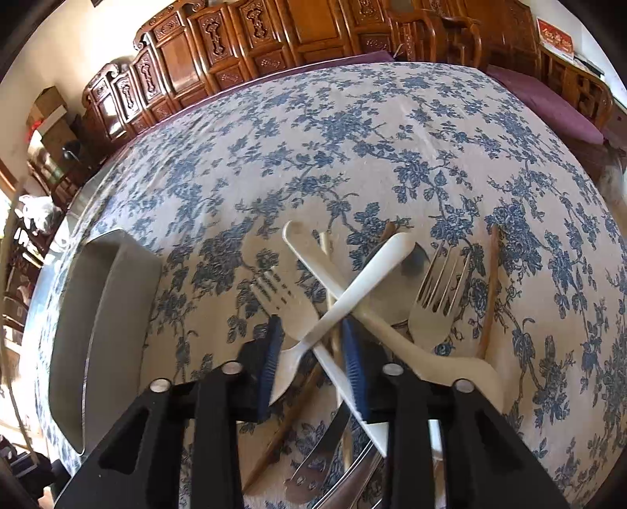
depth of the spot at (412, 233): 15.6 centimeters
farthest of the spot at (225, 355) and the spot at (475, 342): The spot at (225, 355)
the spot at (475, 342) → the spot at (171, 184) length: 37.1 centimeters
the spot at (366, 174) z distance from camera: 19.4 centimeters
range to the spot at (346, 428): 10.8 centimeters
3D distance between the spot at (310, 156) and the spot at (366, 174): 6.5 centimeters
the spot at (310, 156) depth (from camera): 22.4 centimeters
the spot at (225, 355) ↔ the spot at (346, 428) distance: 9.0 centimeters
